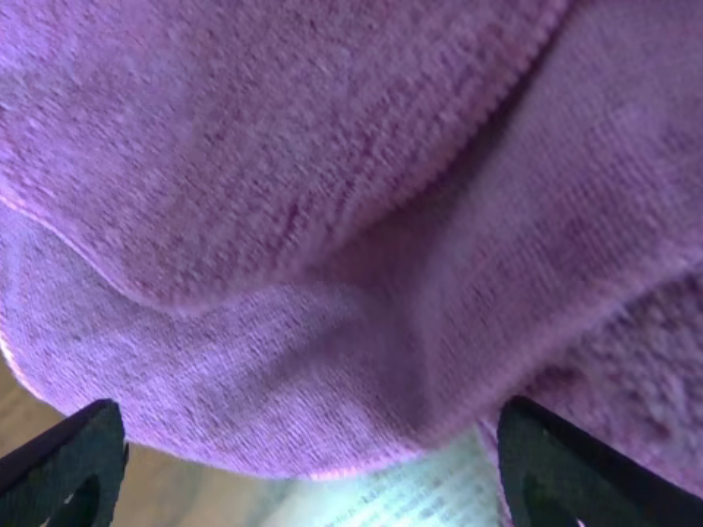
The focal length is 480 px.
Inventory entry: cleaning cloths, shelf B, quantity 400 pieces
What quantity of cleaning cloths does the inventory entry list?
The entry lists 400 pieces.
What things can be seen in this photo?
A folded purple cloth, two dark gripper fingertips, and a brown and pale greenish surface are in view.
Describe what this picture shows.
A close-up of a soft, folded purple cloth, with two dark gripper fingers at the bottom edge and a brown and pale greenish area below it.
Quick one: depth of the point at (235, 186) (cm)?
10.8 cm
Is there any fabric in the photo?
Yes, there is fabric in the photo.
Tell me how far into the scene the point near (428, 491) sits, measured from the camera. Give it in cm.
12.9 cm
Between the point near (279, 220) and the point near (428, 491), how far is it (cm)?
8.3 cm
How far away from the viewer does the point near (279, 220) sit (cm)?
10.6 cm
